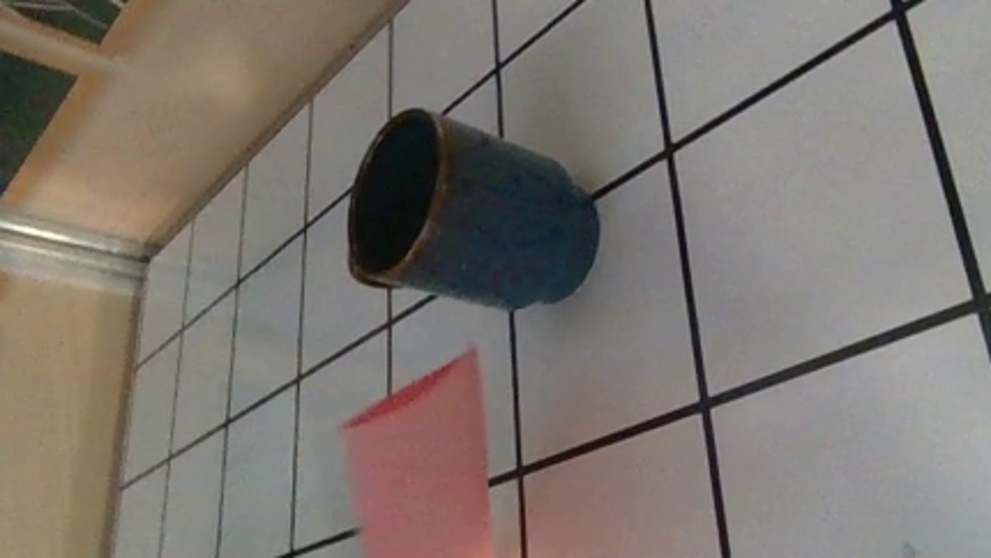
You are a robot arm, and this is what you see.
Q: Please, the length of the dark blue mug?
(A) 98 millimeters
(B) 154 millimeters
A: A
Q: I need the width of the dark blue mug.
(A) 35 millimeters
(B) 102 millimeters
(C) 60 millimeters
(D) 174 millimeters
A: C
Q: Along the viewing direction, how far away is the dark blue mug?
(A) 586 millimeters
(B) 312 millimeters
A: B
